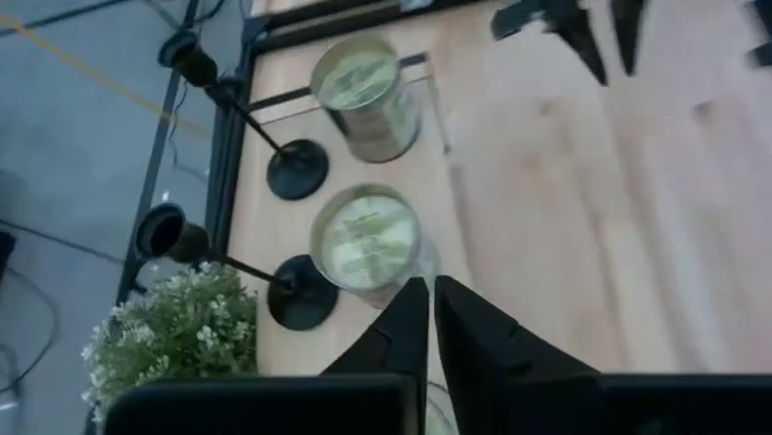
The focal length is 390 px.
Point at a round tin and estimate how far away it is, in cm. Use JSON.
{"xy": [357, 85], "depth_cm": 33.0}
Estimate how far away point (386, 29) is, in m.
0.65
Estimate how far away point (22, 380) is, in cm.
160.9
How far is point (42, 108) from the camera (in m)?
2.30
